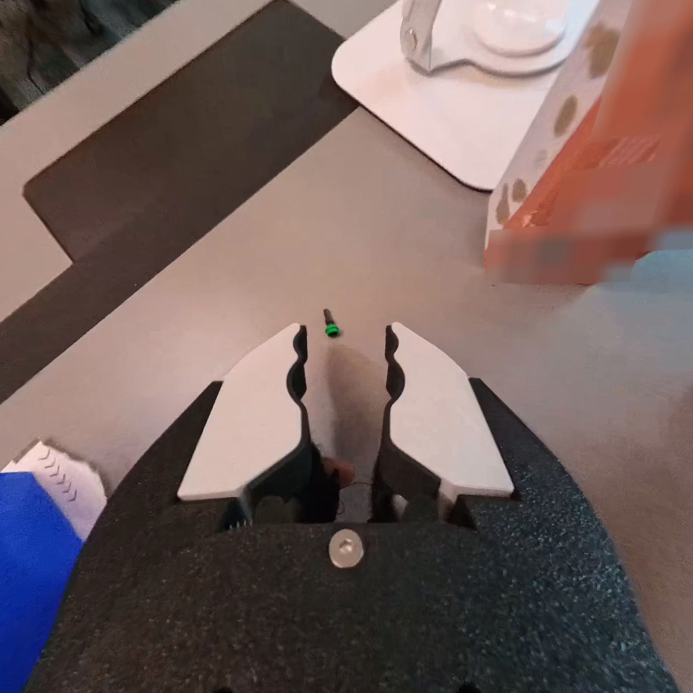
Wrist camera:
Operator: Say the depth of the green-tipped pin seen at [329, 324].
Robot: Approx. 165 millimeters
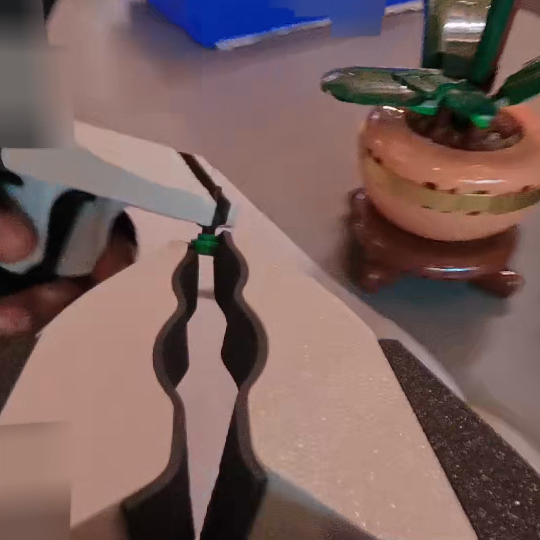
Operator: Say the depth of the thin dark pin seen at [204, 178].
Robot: Approx. 136 millimeters
